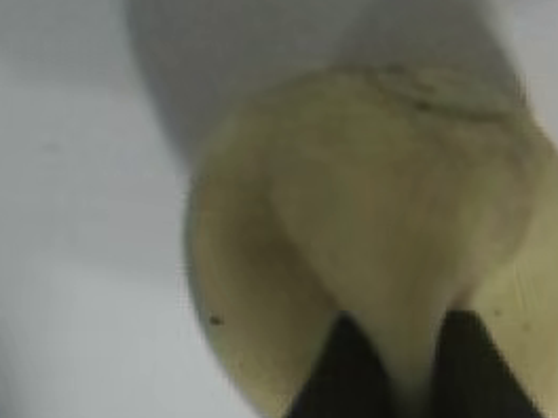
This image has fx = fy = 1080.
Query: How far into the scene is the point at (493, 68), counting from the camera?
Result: It's roughly 0.166 m from the lens.
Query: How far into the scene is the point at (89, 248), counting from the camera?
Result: It's roughly 0.198 m from the lens.
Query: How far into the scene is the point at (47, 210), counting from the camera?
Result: It's roughly 0.197 m from the lens.
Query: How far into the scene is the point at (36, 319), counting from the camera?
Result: It's roughly 0.207 m from the lens.
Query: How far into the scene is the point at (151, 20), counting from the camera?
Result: It's roughly 0.176 m from the lens.
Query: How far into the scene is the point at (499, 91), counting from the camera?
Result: It's roughly 0.166 m from the lens.
